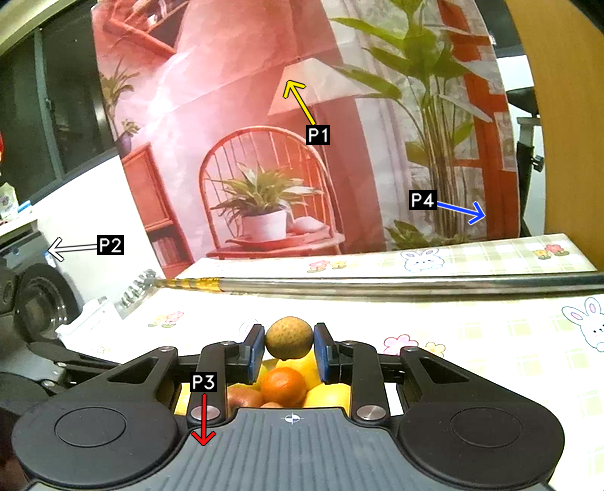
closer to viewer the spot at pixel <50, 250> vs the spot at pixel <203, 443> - The spot at pixel <203, 443>
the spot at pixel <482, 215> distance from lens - 24.5in
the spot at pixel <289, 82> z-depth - 24.6in
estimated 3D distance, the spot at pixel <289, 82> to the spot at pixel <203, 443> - 30.3in
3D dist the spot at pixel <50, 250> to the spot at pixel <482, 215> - 81.8in
